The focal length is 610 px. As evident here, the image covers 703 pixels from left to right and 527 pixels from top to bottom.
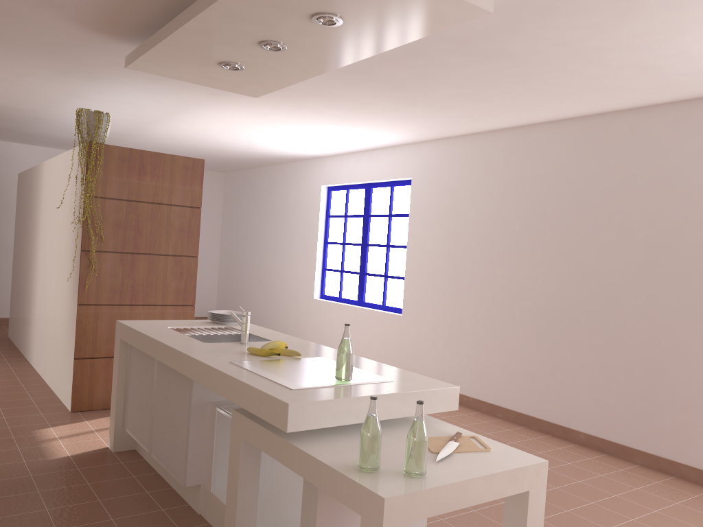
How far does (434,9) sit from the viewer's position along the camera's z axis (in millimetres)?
2536

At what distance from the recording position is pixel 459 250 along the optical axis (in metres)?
5.70

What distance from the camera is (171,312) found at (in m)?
4.89

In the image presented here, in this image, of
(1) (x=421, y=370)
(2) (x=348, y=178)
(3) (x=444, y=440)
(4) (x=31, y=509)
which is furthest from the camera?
(2) (x=348, y=178)

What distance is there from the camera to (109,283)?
15.1 feet

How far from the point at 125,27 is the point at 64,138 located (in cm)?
478

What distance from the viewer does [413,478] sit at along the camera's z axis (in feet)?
6.12

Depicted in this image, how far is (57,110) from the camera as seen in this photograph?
588 centimetres

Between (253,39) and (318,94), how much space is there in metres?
1.56

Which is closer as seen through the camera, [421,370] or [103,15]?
[103,15]

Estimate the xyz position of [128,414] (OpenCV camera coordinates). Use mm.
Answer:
(-1345, 911, 3664)

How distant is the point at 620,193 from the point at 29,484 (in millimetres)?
4187

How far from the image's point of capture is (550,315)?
15.9 feet

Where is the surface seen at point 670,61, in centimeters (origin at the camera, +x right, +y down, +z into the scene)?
(176, -111, 335)

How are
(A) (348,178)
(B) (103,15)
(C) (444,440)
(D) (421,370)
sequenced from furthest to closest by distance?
(A) (348,178), (D) (421,370), (B) (103,15), (C) (444,440)

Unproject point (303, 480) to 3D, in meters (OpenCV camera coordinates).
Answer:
(-0.17, 0.79, 2.22)

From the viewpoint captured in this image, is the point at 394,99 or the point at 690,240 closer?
the point at 690,240

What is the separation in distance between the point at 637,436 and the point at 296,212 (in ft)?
16.9

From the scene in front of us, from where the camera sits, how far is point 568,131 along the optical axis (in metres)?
4.81

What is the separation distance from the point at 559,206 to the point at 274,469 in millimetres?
3373

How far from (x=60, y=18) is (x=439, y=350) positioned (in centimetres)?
413

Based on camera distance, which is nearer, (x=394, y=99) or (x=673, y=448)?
(x=673, y=448)

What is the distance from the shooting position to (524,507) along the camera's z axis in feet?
6.85
